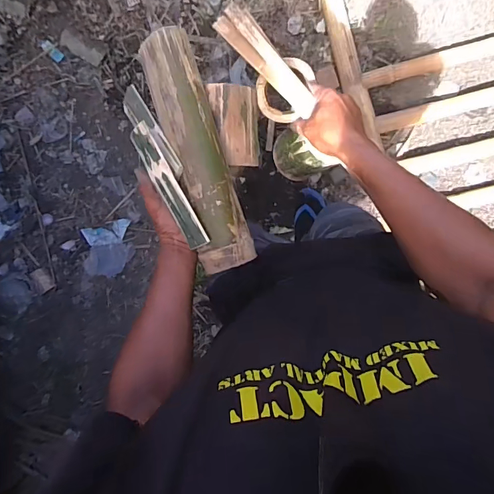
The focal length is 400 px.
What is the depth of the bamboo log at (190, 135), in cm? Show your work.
Edge pixels: (157, 29), (231, 268)
Real size ≈ 32.7 cm
Size in pixels = √((231 − 157)² + (268 − 29)²) = 250 px
Distance from the camera = focal length × real size ÷ size in pixels = 400 × 32.7 ÷ 250 = 52.3 cm
